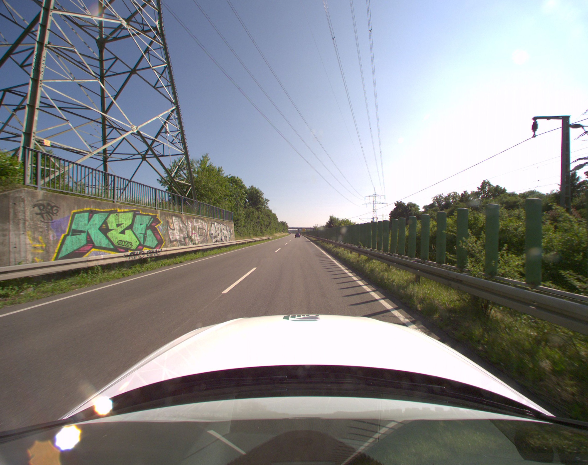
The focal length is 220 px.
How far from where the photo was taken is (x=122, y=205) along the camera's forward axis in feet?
29.3

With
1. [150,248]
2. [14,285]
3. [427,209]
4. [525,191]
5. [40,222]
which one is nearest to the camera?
[14,285]

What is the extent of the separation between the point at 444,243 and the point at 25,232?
1059cm

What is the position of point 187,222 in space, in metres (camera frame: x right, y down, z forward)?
(-7.09, -0.56, 14.14)

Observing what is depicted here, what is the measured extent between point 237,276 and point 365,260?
593 centimetres

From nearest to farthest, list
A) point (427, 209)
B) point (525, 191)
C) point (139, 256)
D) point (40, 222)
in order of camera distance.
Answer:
point (40, 222) < point (139, 256) < point (525, 191) < point (427, 209)

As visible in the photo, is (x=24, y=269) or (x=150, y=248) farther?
(x=150, y=248)

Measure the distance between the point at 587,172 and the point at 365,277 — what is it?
52.2 meters

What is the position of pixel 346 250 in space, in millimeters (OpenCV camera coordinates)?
(3442, 1360, 15615)

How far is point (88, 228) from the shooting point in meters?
7.46

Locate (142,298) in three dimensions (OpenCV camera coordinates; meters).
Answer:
(-3.74, 1.58, 5.29)

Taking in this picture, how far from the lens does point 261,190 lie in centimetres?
5813

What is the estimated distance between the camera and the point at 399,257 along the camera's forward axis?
20.9 feet

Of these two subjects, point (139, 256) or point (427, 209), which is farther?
point (427, 209)

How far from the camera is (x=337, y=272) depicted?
832cm

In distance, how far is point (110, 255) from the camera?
25.5 feet

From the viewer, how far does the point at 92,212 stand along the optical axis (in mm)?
7670

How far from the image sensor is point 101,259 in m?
7.43

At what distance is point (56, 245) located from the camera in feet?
21.2

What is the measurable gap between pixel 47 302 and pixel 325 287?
6564 mm

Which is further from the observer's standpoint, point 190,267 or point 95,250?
point 190,267

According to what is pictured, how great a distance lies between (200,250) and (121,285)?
8737 mm

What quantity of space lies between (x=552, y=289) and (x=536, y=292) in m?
0.31
